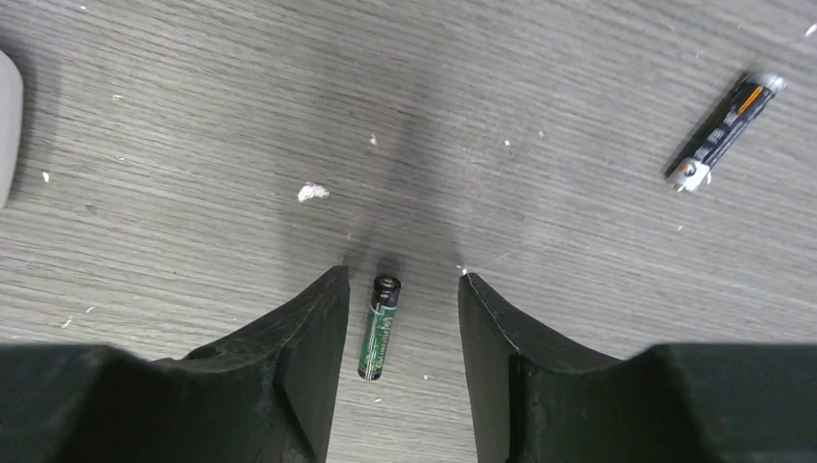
can u tell if the slim dark battery @ column 761, row 86 is left or right of gripper
A. right
B. left
A.
Along the gripper's pointing direction, how far is the fingertip plane from the slim dark battery @ column 761, row 86?
A. 7 cm
B. 25 cm
C. 4 cm
D. 14 cm
C.
